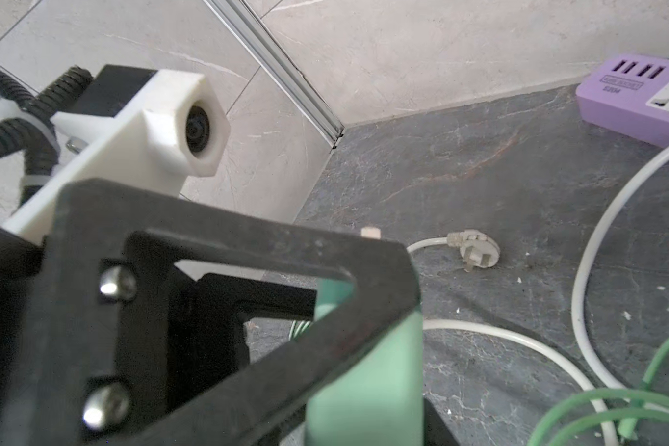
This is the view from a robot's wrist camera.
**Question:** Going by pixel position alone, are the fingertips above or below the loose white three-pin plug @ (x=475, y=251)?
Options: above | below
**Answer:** below

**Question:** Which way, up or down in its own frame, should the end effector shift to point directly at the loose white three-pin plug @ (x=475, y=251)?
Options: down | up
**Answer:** down

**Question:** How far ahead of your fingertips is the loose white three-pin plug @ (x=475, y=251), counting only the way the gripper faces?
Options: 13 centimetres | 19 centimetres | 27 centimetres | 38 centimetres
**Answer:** 19 centimetres

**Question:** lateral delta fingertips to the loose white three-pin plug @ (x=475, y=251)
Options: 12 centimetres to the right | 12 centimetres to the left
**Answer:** 12 centimetres to the right

